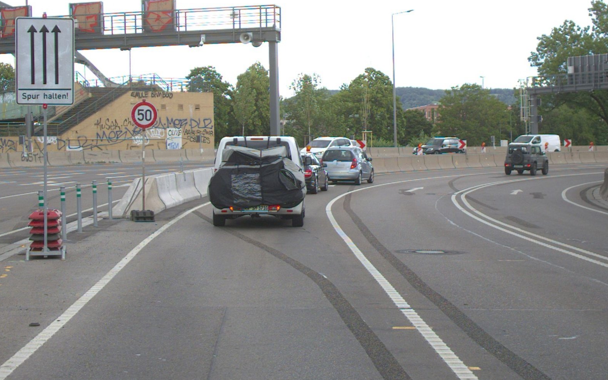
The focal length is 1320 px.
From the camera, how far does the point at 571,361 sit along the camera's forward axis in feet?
33.6

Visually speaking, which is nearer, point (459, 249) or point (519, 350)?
point (519, 350)

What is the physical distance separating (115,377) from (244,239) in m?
15.0

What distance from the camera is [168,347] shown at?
35.2 feet

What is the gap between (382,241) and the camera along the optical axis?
23866 mm

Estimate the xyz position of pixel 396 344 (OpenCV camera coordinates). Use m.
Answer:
(0.77, 1.28, 11.05)

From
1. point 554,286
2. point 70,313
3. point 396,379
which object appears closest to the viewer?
point 396,379

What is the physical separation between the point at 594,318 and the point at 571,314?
0.39 meters

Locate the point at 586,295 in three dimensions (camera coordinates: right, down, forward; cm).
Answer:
(322, 119, 1511)

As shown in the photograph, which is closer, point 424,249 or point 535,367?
point 535,367

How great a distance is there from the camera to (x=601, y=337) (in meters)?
11.6

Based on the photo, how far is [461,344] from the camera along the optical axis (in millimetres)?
11096

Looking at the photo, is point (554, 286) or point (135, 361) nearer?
point (135, 361)

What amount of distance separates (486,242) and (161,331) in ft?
43.9

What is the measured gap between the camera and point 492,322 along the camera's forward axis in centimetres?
1246

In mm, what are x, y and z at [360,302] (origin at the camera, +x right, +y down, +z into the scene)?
(608, 1198, 14169)

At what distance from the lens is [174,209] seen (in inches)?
1322

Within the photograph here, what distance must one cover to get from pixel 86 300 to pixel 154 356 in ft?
14.4

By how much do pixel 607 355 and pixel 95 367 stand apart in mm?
4076

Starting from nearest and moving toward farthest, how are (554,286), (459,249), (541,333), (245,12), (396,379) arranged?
(396,379) → (541,333) → (554,286) → (459,249) → (245,12)

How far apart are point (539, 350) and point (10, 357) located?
13.9 ft

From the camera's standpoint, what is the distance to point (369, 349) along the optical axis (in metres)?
10.7

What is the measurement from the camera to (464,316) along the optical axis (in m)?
13.0
